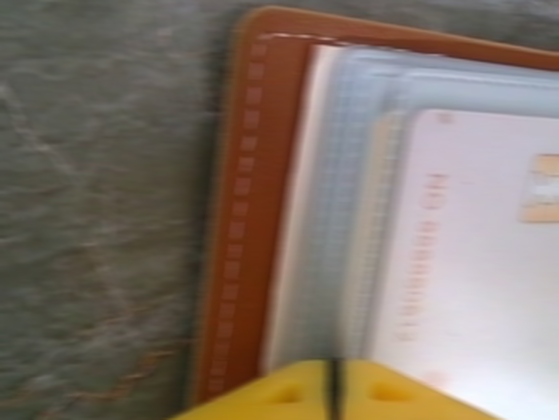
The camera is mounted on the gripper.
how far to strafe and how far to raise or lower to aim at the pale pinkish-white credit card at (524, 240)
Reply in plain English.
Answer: Shift it 3.0 centimetres to the right and 1.8 centimetres up.
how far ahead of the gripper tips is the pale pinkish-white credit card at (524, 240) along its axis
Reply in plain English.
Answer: The pale pinkish-white credit card at (524, 240): 1.5 centimetres.
